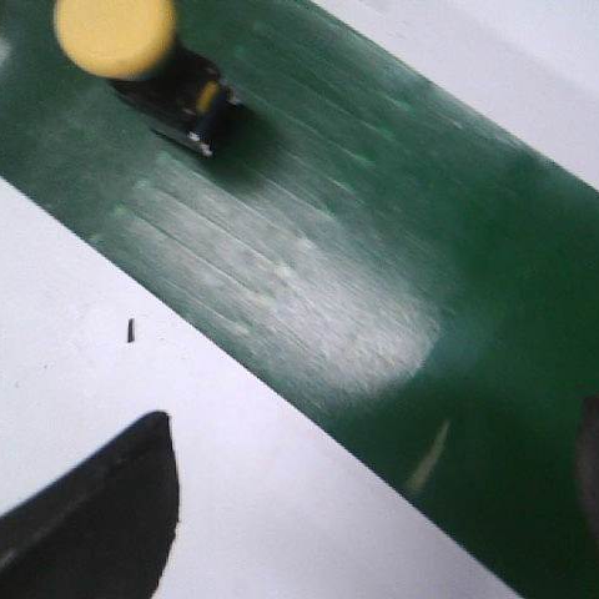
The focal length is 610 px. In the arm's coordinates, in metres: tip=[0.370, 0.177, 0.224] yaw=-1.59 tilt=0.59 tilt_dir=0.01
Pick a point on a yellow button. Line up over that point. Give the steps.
Yellow button: at (116, 38)
Where the gripper would land: (391, 439)
Error right in the image ≈ -0.088 m
Error up in the image ≈ 0.132 m
Image right, in the arm's axes = (cos(yaw), sin(yaw)) = (cos(-1.59), sin(-1.59)) = (-0.019, -1.000)
Image up, in the arm's axes = (-sin(yaw), cos(yaw)) = (1.000, -0.019)
Move = error right × image right + error up × image up = -0.088 × (-0.019, -1.000) + 0.132 × (1.000, -0.019) = (0.134, 0.085) m
New position = tip + move = (0.370, 0.177) + (0.134, 0.085) = (0.504, 0.262) m
Length of the move = √(0.134² + 0.085²) = 0.159 m
Already lined up (within 0.02 m)? 0.159 ≥ 0.02, so no
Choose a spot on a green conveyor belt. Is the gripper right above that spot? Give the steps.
Green conveyor belt: at (413, 275)
Where the gripper would land: (391, 439)
Error right in the image ≈ 0.011 m
Error up in the image ≈ 0.066 m
Image right, in the arm's axes = (cos(yaw), sin(yaw)) = (cos(-1.59), sin(-1.59)) = (-0.019, -1.000)
Image up, in the arm's axes = (-sin(yaw), cos(yaw)) = (1.000, -0.019)
Move = error right × image right + error up × image up = 0.011 × (-0.019, -1.000) + 0.066 × (1.000, -0.019) = (0.066, -0.012) m
New position = tip + move = (0.370, 0.177) + (0.066, -0.012) = (0.436, 0.165) m
Length of the move = √(0.066² + (-0.012)²) = 0.067 m
Lined up (within 0.02 m)? 0.067 ≥ 0.02, so no
